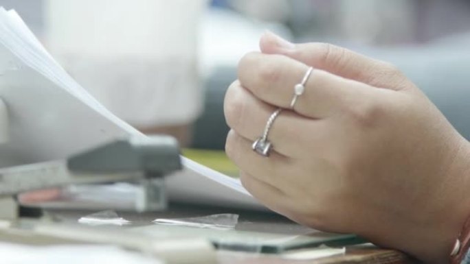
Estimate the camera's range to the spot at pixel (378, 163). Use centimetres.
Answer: 55.4 cm
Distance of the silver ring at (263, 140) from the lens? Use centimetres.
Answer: 56.1 cm
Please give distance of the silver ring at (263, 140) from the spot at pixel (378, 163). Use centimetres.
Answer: 4.5 cm
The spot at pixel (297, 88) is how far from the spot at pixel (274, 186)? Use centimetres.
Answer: 4.9 cm
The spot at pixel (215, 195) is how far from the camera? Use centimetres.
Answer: 58.7 cm
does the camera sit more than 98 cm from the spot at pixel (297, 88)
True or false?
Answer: False
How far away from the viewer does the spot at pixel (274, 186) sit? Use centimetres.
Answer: 57.1 cm
